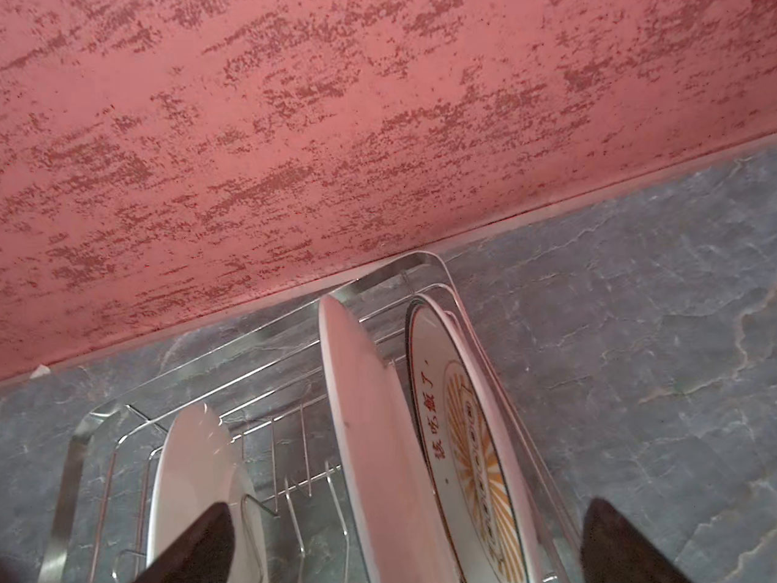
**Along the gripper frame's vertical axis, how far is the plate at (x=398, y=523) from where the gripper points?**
It's 1.6 in down.

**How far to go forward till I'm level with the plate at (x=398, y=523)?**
Still 1.2 in.

